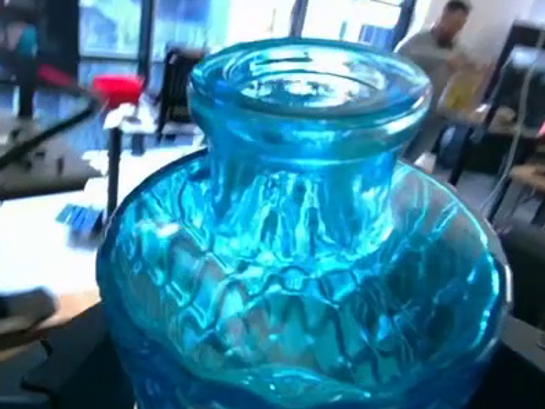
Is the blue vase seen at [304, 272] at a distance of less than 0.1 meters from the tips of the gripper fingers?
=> yes
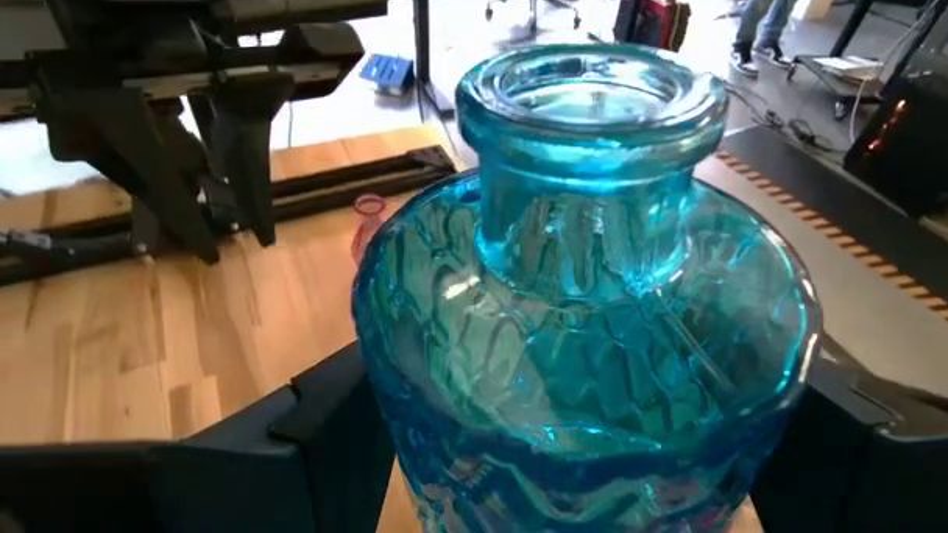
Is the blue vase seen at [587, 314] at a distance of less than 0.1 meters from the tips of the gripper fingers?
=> yes
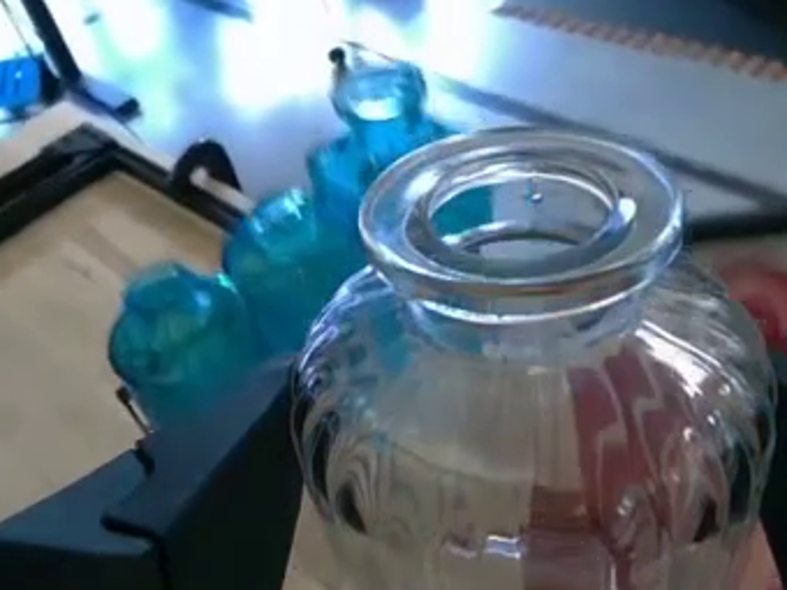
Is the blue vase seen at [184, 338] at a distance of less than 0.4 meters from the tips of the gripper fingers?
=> yes
